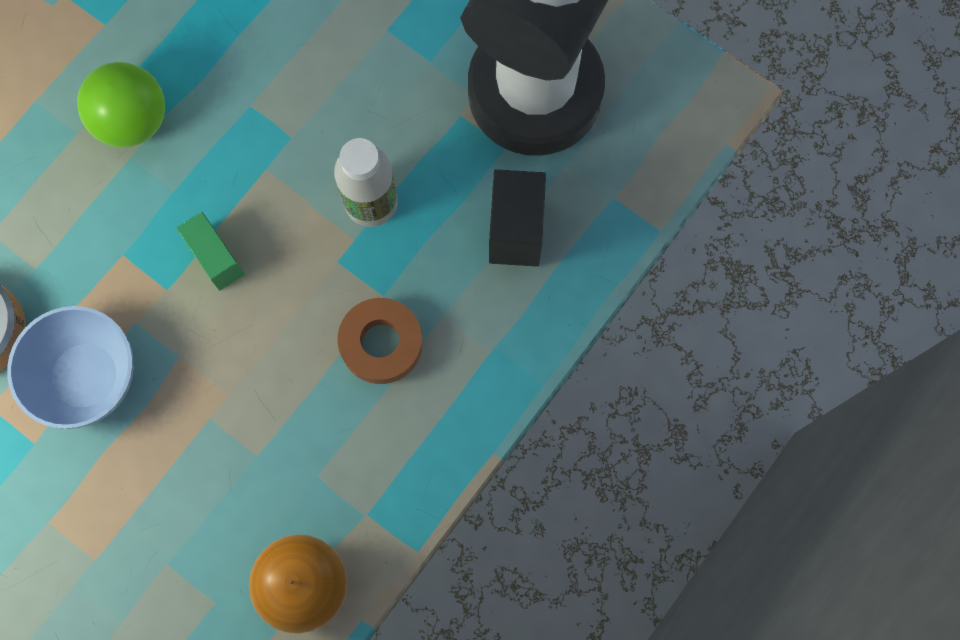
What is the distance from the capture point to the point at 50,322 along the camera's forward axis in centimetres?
102.3

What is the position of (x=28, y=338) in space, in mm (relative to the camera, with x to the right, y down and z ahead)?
(-364, 15, 1017)

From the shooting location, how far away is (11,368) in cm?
100.3

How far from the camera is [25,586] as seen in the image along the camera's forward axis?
100.3cm

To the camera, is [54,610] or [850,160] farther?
[850,160]

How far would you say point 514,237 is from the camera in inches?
39.42

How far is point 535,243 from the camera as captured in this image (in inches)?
39.40

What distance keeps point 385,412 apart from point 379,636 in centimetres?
97.0

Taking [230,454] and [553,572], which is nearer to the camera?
[230,454]

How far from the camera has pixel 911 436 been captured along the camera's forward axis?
3.783ft

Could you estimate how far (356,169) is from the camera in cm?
97.2

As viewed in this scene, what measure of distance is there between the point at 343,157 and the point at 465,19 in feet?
0.479

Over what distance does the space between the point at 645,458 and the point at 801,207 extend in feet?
1.618

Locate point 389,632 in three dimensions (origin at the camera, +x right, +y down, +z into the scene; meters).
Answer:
(-0.137, 0.475, 1.915)

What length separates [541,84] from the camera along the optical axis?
1.000m

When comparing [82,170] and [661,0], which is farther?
[661,0]

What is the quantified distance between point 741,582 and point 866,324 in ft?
2.310
